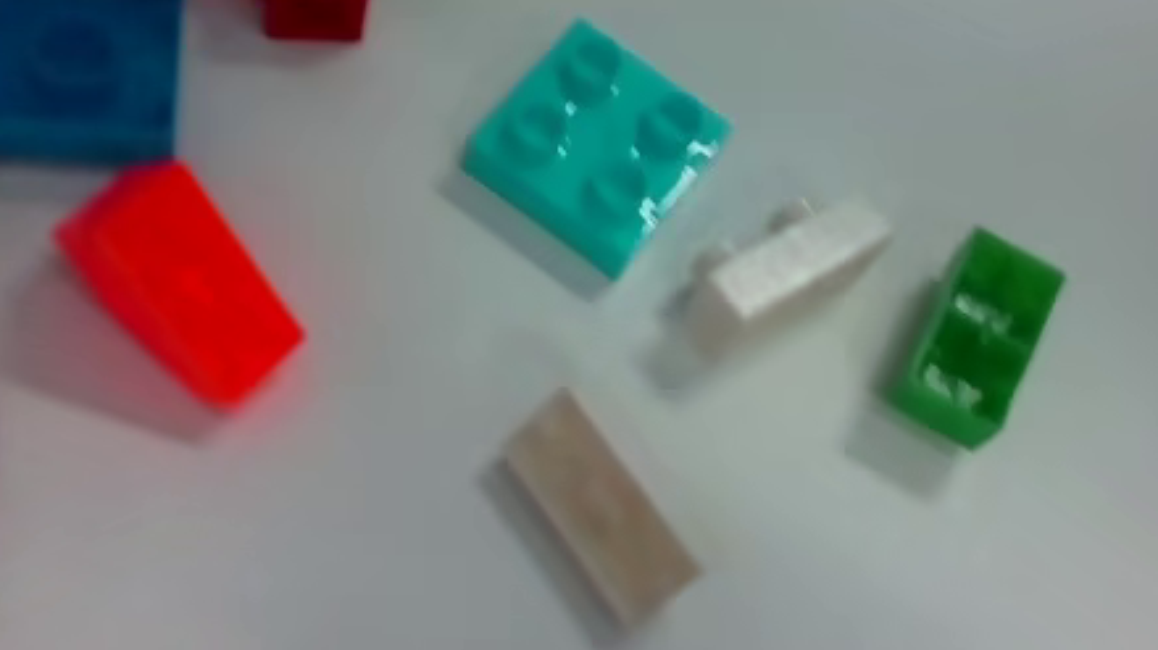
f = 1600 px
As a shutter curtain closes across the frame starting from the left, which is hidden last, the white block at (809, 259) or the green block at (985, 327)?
the green block
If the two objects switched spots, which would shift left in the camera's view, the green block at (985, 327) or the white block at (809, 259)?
the green block
